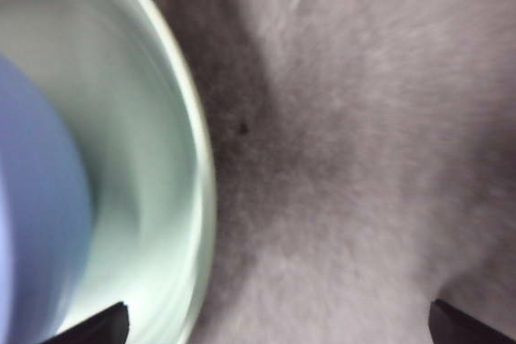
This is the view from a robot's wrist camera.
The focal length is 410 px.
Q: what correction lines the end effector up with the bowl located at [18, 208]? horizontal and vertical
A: 6.9 cm to the left, 3.5 cm up.
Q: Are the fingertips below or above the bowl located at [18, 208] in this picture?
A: Below.
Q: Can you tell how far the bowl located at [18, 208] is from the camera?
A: 10.8 cm.
